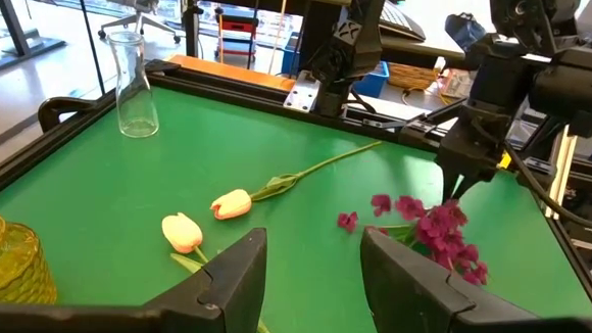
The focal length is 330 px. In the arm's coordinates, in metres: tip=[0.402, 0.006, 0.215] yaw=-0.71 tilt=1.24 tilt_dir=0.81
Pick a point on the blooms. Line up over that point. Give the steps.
Blooms: at (445, 229)
Spot straight below the gripper: below the picture
Error right in the picture ≈ 0.198 m
Error up in the picture ≈ 0.179 m
Picture right, in the arm's axes = (cos(yaw), sin(yaw)) = (cos(-0.71), sin(-0.71)) = (0.758, -0.652)
Picture up, in the arm's axes = (-sin(yaw), cos(yaw)) = (0.652, 0.758)
Move = error right * picture right + error up * picture up = 0.198 * (0.758, -0.652) + 0.179 * (0.652, 0.758) = (0.267, 0.007) m
Goal = tip + move = (0.402, 0.006) + (0.267, 0.007) = (0.669, 0.013) m
Distance to move = sqrt(0.267^2 + 0.007^2) = 0.267 m
Lined up already (within 0.02 m)? 0.267 >= 0.02, so no
